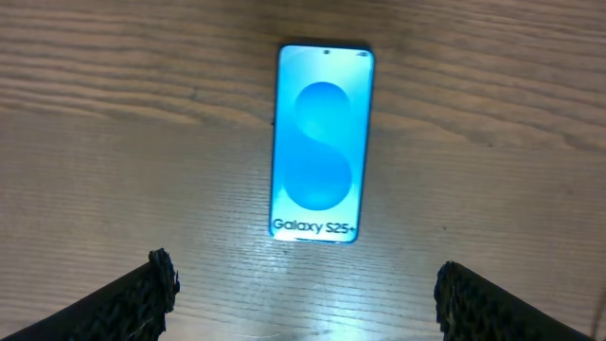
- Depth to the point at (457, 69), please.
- about 244 millimetres
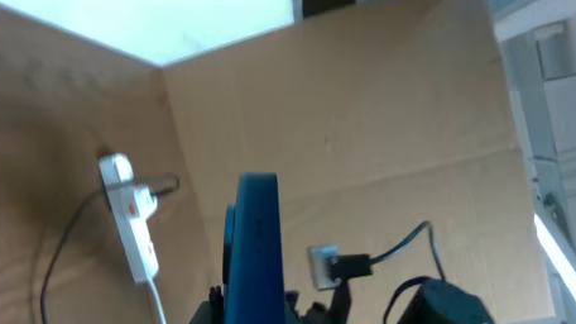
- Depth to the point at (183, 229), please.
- about 906 millimetres
